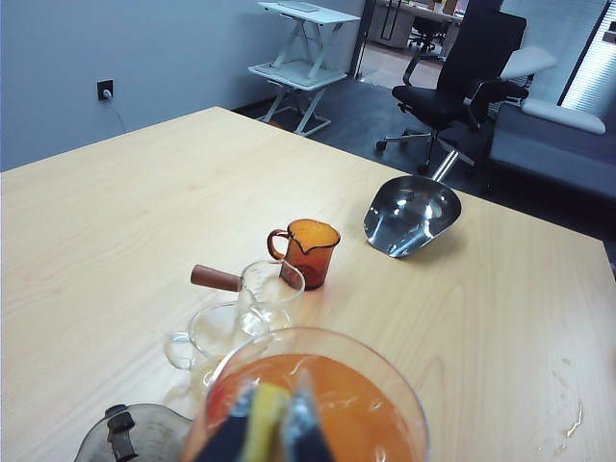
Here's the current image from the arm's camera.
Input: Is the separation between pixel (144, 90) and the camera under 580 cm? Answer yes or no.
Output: Yes.
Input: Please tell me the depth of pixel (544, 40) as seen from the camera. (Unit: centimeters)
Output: Pixel (544, 40) sits about 437.1 cm away.
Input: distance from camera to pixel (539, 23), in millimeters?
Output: 4331 mm or so.
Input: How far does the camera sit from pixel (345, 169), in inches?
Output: 31.7 in or so.
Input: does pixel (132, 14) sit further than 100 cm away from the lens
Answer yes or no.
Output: Yes.
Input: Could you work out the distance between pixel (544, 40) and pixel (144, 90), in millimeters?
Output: ~3953 mm
